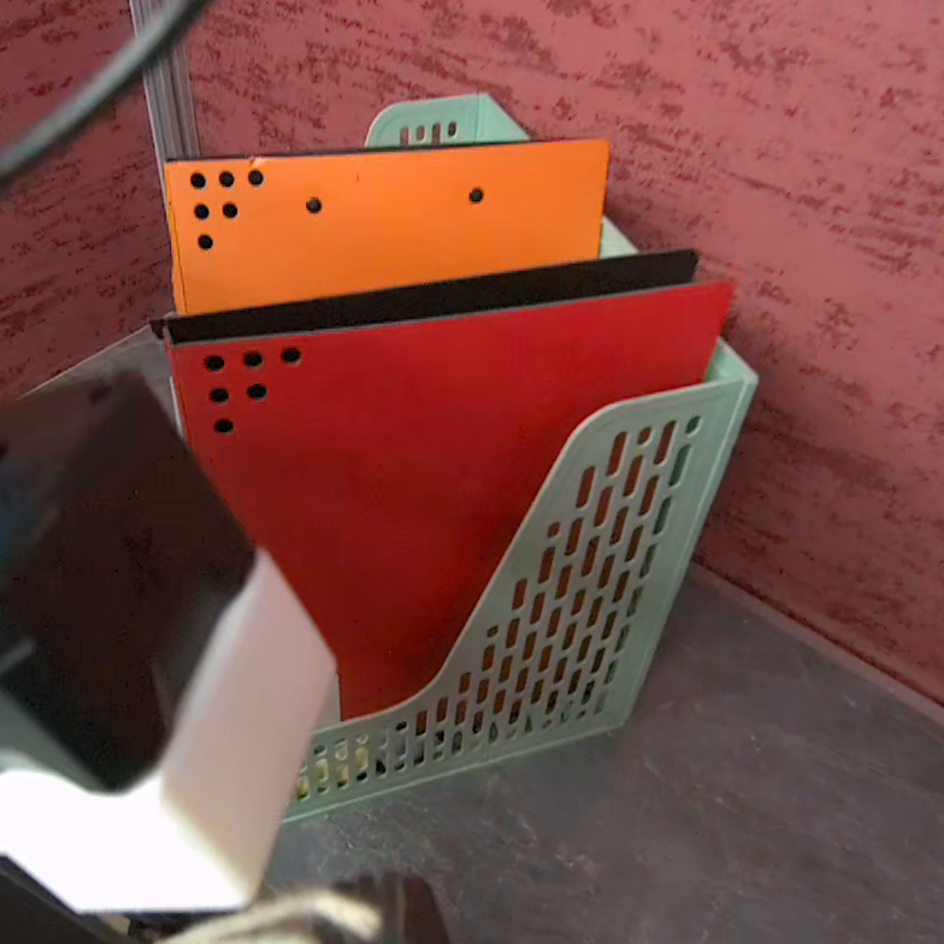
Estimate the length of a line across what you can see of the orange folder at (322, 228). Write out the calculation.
Physical span ≈ 23.4 cm
Endpoints: (171, 239), (602, 208)
Span in pixels = √((602 - 171)² + (239 - 208)²) = 432 px
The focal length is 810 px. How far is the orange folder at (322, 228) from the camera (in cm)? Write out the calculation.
Distance from the camera = focal length · physical span / span in pixels = 810 · 23.4 / 432 = 43.9 cm
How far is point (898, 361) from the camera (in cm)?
48.0
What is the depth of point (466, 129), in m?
0.586
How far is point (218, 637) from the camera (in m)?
0.084
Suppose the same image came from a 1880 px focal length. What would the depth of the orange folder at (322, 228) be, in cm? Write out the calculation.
Distance from the camera = focal length · physical span / span in pixels = 1880 · 23.4 / 432 = 101.8 cm
